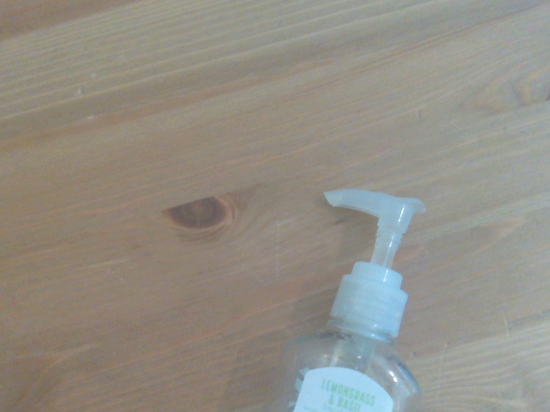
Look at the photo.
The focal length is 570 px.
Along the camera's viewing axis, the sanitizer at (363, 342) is twenty-one centimetres out.
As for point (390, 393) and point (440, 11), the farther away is point (440, 11).
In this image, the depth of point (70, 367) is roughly twenty-four centimetres.
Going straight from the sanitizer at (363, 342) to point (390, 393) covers two centimetres.
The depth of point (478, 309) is twenty-four centimetres.
